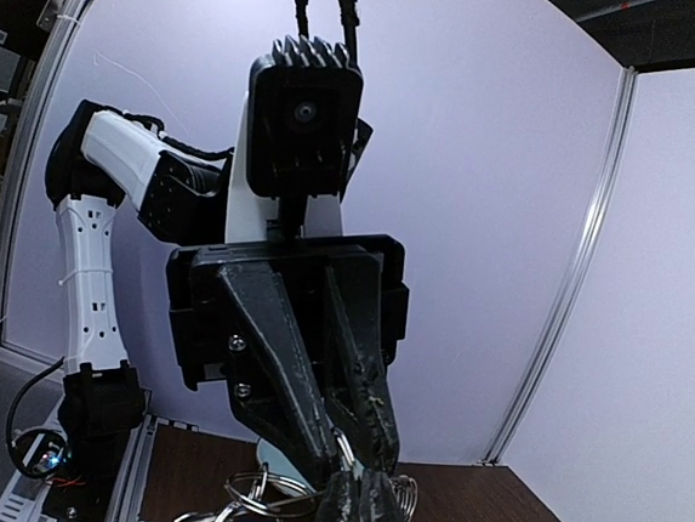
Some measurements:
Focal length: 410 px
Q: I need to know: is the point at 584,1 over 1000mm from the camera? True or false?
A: True
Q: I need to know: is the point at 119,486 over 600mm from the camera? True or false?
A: False
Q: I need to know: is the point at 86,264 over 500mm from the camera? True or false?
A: False
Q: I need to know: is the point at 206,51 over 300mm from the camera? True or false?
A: True
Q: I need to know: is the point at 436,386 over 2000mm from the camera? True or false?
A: False
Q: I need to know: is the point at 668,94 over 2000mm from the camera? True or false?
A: False
